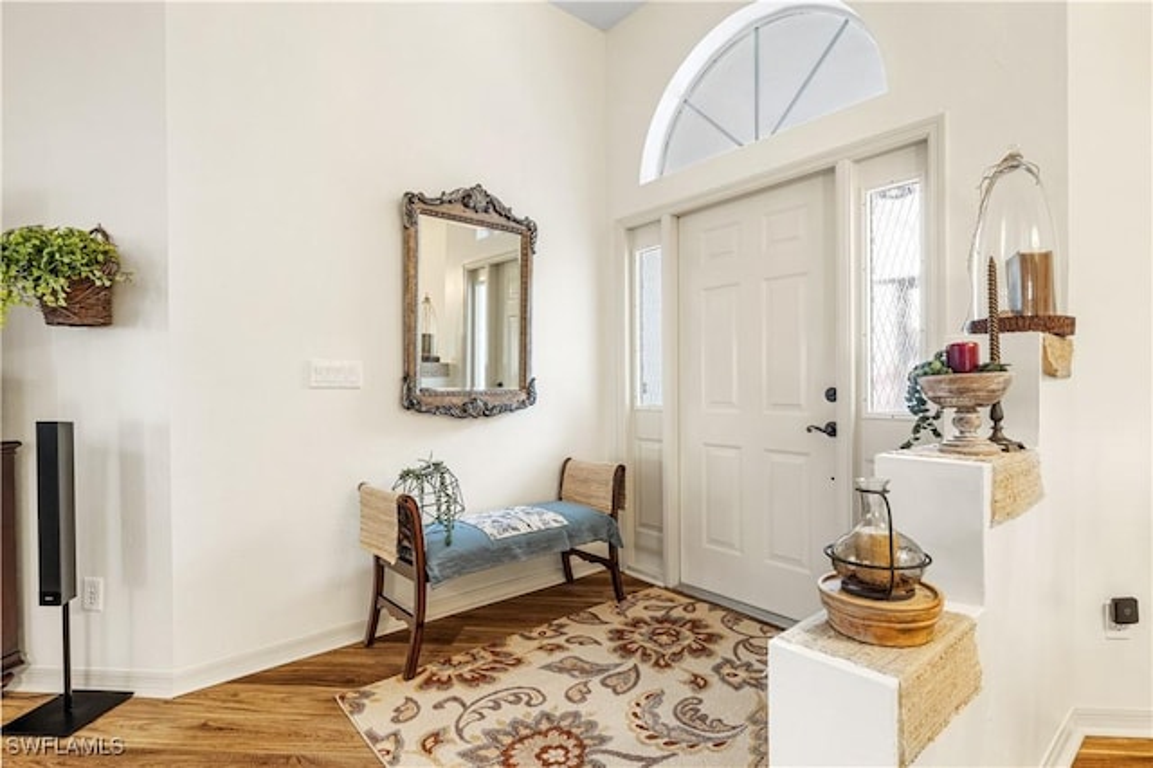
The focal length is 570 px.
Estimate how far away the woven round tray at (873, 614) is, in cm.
98.8
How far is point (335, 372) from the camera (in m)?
2.432
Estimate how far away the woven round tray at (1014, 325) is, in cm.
158.7
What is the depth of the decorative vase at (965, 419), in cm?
134.0
